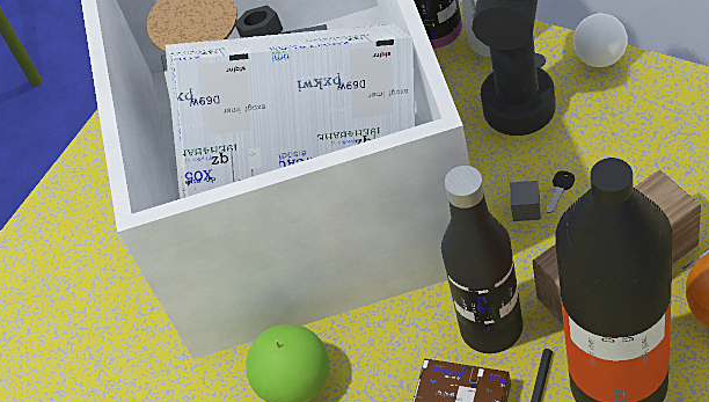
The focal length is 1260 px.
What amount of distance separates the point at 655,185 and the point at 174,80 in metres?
0.45

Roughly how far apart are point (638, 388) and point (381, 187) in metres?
0.28

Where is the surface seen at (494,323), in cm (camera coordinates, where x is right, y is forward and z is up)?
(12.5, 112.9, -11.0)

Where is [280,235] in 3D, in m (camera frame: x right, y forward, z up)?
(-0.064, 1.111, -0.030)

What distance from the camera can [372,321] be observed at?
121.7 cm

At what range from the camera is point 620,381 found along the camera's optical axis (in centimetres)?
104.1

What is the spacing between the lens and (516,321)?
115.1 cm

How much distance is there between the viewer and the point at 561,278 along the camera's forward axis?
0.97m

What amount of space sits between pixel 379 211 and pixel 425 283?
5.33 inches

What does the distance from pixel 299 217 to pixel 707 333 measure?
38.8 centimetres

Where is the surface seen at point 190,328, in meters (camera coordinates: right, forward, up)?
(-0.153, 1.187, -0.119)

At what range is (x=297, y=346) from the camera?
1.14 meters

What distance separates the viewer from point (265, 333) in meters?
1.16

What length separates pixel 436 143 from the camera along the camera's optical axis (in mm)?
1063

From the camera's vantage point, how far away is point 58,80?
2848 millimetres

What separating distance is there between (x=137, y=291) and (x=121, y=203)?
0.24 metres

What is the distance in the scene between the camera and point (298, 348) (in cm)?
113.5

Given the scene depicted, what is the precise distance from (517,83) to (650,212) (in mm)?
378
